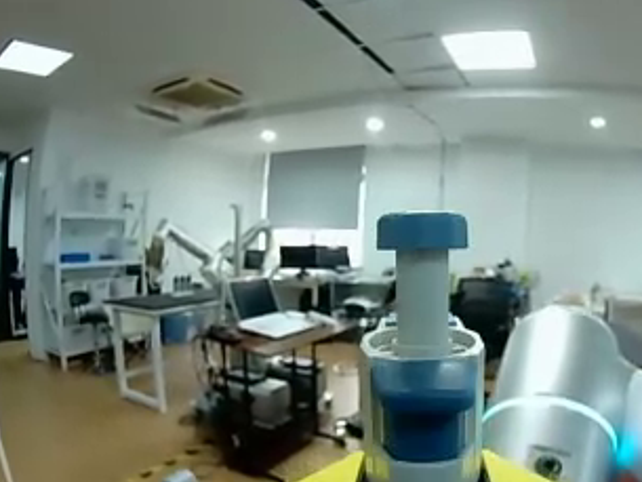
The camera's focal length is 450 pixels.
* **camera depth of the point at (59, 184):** 412.0 centimeters
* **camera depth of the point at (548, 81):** 319.5 centimeters
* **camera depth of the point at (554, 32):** 238.6 centimeters
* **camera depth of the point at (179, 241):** 274.7 centimeters
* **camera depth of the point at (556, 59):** 278.8 centimeters
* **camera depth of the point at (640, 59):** 238.7 centimeters
